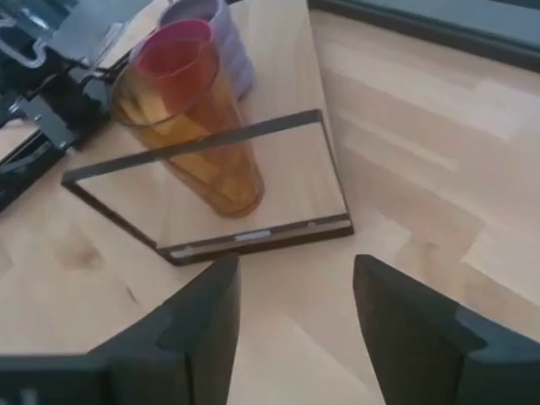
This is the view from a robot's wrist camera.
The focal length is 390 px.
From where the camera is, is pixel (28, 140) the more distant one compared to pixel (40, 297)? yes
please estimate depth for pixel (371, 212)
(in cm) about 40.8 cm
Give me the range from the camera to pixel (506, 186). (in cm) about 38.1 cm
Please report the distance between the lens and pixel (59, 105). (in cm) about 58.4 cm
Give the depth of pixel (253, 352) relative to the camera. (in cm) about 36.9 cm
